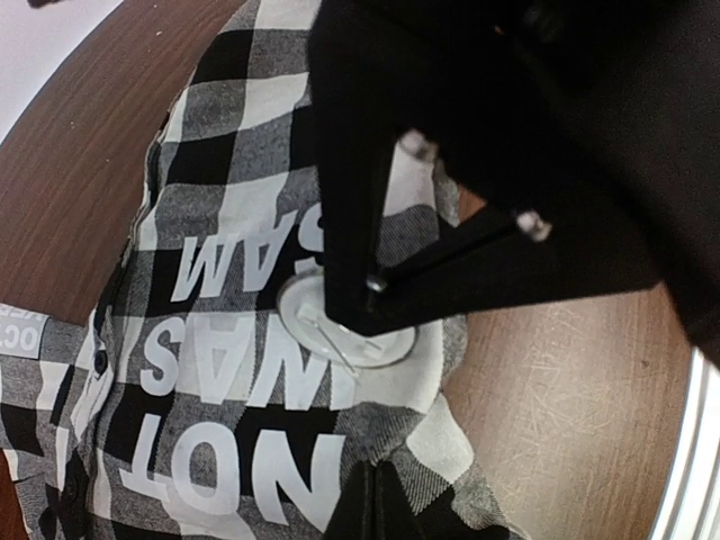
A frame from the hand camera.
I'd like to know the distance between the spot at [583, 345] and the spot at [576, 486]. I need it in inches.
3.2

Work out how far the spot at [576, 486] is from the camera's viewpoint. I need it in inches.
6.6

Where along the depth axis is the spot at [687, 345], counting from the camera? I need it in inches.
7.4

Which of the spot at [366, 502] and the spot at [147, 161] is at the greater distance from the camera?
spot at [147, 161]

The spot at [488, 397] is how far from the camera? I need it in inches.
7.4

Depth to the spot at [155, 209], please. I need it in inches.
7.1

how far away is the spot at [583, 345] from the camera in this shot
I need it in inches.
7.6

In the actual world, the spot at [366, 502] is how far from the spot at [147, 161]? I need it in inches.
8.5

